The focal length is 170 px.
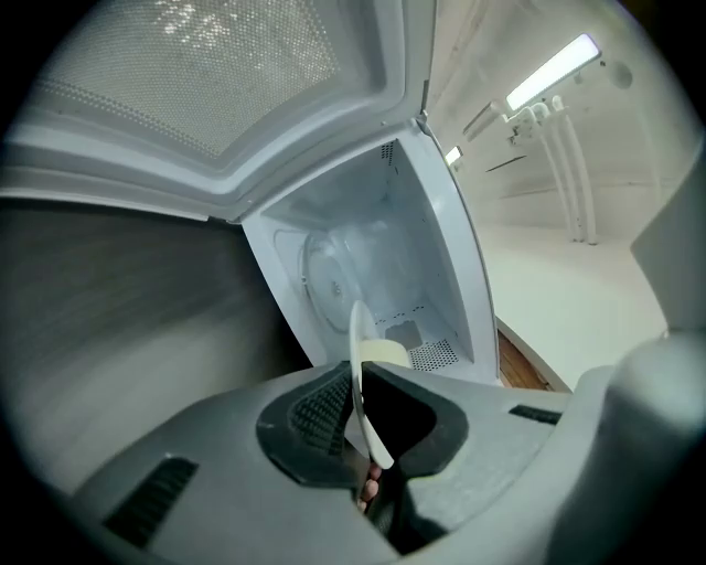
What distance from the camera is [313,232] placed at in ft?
1.098

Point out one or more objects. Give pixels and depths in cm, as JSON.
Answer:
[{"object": "round turntable", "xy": [331, 277], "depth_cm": 32.3}]

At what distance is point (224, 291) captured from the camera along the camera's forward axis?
149 millimetres

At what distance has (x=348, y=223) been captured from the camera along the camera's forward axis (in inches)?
16.63

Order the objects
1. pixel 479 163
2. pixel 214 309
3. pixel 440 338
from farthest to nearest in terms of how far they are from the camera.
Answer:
1. pixel 479 163
2. pixel 440 338
3. pixel 214 309

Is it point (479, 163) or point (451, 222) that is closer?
point (451, 222)

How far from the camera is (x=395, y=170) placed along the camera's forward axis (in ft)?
0.678

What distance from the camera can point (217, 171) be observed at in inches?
4.25

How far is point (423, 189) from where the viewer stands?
148mm

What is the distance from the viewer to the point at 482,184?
2.407 metres

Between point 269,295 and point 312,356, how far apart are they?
0.103 meters

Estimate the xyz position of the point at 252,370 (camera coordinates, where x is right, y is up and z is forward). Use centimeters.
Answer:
(-10.5, -9.3, 14.4)

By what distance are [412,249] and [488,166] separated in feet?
9.159

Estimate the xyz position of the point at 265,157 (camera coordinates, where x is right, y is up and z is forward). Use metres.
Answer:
(-0.076, 0.106, 0.115)

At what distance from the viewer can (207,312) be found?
0.124 meters

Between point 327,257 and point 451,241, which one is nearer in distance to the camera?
point 451,241

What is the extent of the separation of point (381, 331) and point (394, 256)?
0.635 ft

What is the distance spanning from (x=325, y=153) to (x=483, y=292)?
0.716 ft
